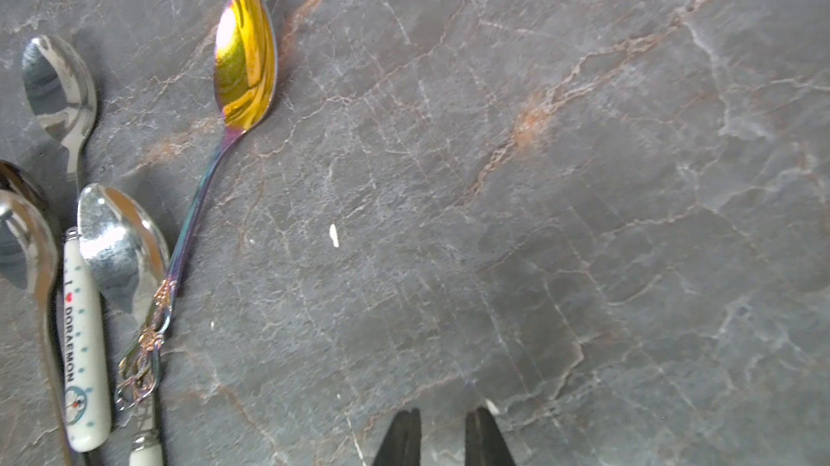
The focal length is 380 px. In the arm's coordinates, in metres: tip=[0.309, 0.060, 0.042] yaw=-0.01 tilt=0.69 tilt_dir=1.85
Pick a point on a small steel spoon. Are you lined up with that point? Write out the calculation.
Small steel spoon: pixel (14, 221)
Spot straight below the gripper: (469, 392)
Error right in the image ≈ -0.199 m
Error up in the image ≈ 0.060 m
Image right, in the arm's axes = (cos(yaw), sin(yaw)) = (cos(-0.01), sin(-0.01)) = (1.000, -0.010)
Image up, in the arm's axes = (-sin(yaw), cos(yaw)) = (0.010, 1.000)
Move = error right × image right + error up × image up = -0.199 × (1.000, -0.010) + 0.060 × (0.010, 1.000) = (-0.198, 0.062) m
Target = tip + move = (0.309, 0.060) + (-0.198, 0.062) = (0.111, 0.122) m
Distance to move = √((-0.198)² + 0.062²) = 0.207 m
Lined up (within 0.02 m)? 0.207 ≥ 0.02, so no
